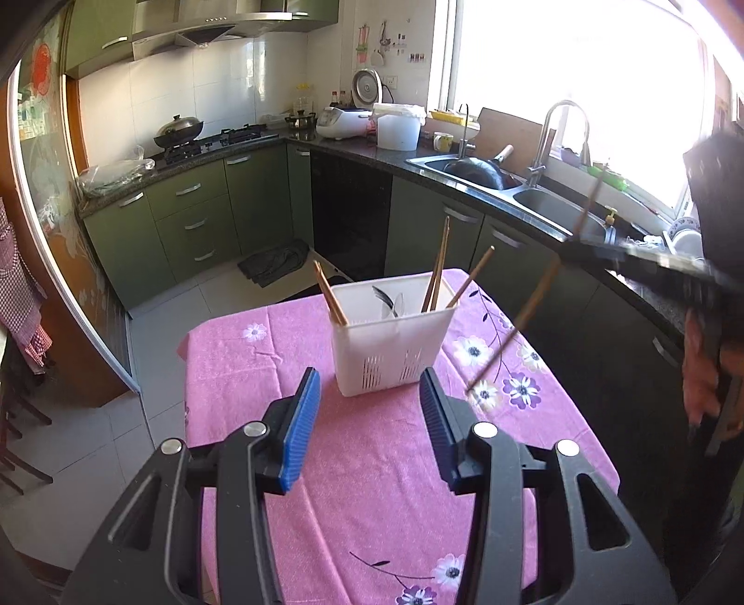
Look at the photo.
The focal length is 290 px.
Which is at less depth: the white utensil holder or the light wooden chopstick at column 337, row 312? Answer in a sentence.
Of the white utensil holder and the light wooden chopstick at column 337, row 312, the one in front from the camera's view is the light wooden chopstick.

Teleop here, how wide is the white utensil holder so I can set the jaws? Answer in a sentence.
The estimated width of the white utensil holder is 13.7cm.

Estimate, in the real 3D scene, the distance from the light wooden chopstick at column 337, row 312 to the white utensil holder at column 378, row 353. Answer in a sentence.
distance from the light wooden chopstick at column 337, row 312 to the white utensil holder at column 378, row 353 is roughly 8.8cm

